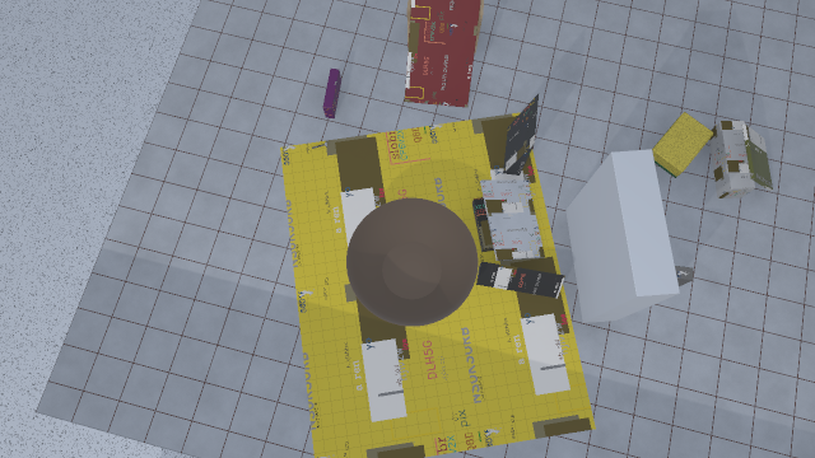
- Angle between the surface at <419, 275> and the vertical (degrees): 90
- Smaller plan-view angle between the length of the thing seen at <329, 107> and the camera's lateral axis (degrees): 82
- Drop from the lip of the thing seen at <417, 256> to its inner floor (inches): 2.7
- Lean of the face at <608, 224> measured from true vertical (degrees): 0
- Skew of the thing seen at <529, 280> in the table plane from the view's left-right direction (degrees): 10
